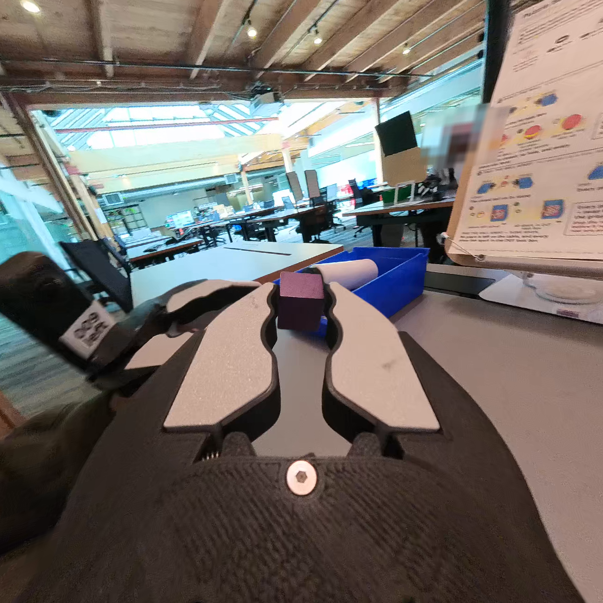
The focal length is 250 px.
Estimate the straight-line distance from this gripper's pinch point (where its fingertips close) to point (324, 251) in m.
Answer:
0.861

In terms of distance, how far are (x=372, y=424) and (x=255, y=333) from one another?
0.049m

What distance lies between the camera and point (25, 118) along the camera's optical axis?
350.4 cm

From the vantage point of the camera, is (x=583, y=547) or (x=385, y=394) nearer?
(x=385, y=394)

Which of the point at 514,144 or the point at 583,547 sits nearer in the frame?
the point at 583,547

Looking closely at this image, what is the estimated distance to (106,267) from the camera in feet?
3.953

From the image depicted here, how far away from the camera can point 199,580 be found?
0.126 ft

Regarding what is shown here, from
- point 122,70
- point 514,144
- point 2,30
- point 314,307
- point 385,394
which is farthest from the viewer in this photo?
point 122,70

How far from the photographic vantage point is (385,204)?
238.7 cm

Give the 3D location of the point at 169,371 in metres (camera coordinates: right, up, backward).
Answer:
(-0.040, -0.021, -0.078)

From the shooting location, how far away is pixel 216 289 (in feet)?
0.619

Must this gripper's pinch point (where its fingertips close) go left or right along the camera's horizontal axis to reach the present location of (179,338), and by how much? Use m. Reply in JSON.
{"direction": "left", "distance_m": 0.082}

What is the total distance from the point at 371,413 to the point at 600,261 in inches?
17.92

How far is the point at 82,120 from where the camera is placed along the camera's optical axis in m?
4.458

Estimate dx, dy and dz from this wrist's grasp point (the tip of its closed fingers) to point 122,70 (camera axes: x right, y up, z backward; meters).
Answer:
(-2.764, 3.544, -3.750)

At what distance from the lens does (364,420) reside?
6.6 cm

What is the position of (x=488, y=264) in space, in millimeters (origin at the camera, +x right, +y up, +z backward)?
(315, 62, -426)

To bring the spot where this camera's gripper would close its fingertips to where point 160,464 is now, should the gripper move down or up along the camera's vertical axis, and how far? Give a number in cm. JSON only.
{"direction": "down", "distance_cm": 4.4}

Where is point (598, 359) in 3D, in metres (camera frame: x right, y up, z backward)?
(0.370, -0.073, -0.316)

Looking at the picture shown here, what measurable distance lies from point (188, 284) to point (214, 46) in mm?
5770

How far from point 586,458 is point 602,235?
28.3 cm

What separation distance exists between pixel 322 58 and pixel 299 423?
21.685 feet

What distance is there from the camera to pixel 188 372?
77 mm

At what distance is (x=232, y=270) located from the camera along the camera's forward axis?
3.345 feet

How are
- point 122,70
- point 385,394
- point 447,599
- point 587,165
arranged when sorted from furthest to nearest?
point 122,70, point 587,165, point 385,394, point 447,599

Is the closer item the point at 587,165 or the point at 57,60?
the point at 587,165

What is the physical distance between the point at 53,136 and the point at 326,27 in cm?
502.7
